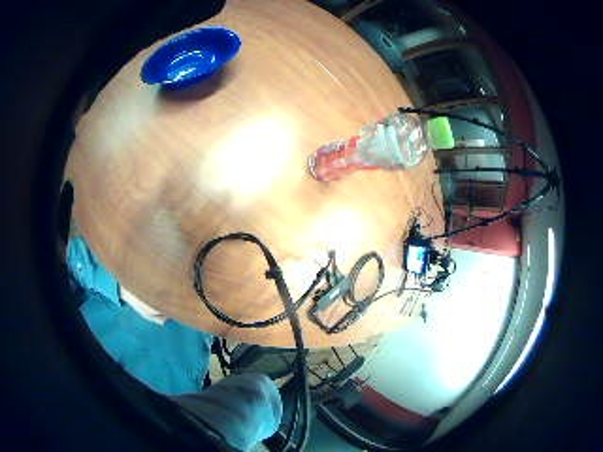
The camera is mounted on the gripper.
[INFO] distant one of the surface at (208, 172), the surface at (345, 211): surface at (345, 211)
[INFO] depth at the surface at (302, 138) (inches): 9.3
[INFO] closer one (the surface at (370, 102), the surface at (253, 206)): surface at (253, 206)
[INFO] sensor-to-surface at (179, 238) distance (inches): 5.9
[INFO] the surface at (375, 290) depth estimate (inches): 14.6
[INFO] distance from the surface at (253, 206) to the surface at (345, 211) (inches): 7.4
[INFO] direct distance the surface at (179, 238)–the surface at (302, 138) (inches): 9.9
